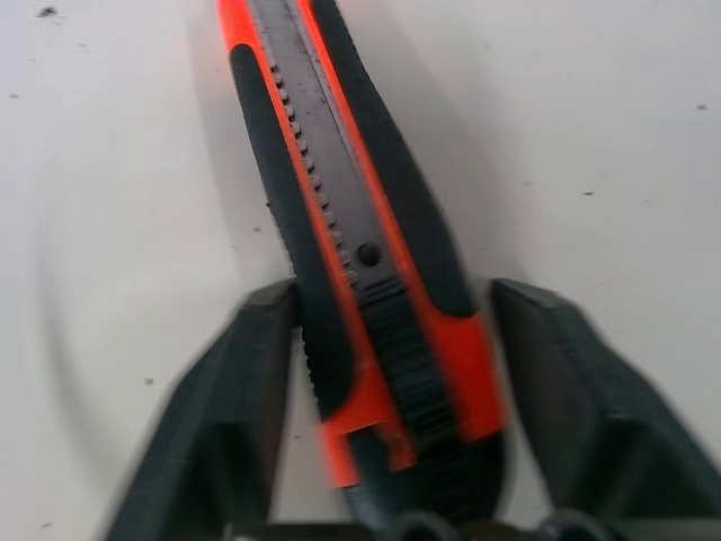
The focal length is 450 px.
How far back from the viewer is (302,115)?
0.10m

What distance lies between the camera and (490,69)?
11.3cm

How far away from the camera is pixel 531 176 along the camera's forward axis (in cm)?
10.6

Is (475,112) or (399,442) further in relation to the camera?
(475,112)

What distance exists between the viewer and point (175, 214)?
0.341 ft

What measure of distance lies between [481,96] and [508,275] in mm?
47

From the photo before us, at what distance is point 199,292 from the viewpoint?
0.324ft

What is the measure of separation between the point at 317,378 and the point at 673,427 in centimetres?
5.8

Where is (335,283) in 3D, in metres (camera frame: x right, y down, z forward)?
(-0.005, 0.002, 0.088)

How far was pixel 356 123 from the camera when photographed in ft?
0.32

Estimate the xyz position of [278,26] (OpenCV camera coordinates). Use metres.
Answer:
(-0.019, -0.058, 0.103)

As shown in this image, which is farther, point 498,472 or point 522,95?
point 522,95

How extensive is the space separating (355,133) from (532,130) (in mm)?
46

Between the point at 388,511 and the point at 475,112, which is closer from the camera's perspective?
the point at 388,511

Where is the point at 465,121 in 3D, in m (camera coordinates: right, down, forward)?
(0.026, -0.037, 0.109)

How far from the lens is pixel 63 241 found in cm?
10.6

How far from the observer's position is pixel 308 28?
10.3cm

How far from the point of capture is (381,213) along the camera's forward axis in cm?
9.1

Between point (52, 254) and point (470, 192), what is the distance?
0.331 feet

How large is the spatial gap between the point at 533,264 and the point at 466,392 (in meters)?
0.04
